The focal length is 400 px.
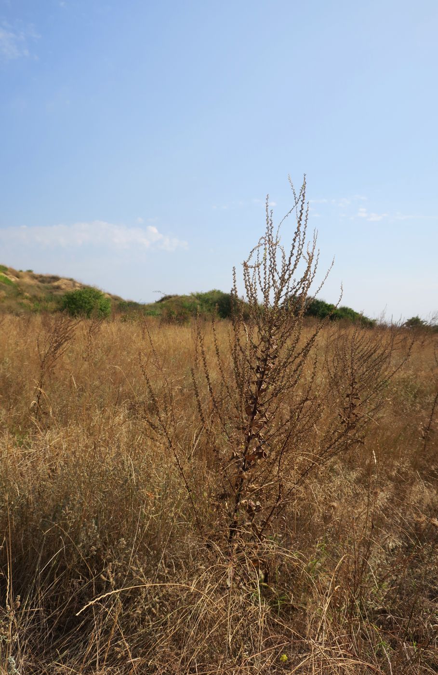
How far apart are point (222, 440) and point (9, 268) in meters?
25.7

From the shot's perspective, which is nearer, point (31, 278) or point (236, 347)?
point (236, 347)

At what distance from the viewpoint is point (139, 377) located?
551 cm

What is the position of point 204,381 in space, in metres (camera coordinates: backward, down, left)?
(-5.91, 0.64, 0.22)

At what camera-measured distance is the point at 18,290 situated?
68.6 feet

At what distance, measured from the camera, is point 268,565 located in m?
2.19

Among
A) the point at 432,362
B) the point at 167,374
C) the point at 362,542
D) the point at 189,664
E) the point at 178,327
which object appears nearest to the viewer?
the point at 189,664

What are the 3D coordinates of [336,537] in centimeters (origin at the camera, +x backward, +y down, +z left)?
(-260, 130, -76)

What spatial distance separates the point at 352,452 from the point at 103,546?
2928 millimetres

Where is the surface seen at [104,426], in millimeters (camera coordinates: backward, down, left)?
(-3459, 768, 987)

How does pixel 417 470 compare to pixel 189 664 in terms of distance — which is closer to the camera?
pixel 189 664

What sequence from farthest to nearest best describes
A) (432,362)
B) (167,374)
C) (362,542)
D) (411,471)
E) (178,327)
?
(178,327)
(432,362)
(167,374)
(411,471)
(362,542)

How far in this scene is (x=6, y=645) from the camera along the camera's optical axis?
1.70 m

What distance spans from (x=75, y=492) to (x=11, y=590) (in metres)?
0.63

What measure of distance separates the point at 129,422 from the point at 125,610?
1.81m

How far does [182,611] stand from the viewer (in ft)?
5.80

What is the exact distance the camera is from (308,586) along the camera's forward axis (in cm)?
211

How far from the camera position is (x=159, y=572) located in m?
1.88

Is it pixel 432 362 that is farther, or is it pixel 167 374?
pixel 432 362

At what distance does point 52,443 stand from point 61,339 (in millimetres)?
2097

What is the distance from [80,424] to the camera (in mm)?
3445

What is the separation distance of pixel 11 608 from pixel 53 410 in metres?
2.42

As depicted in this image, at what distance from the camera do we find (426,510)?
327 centimetres
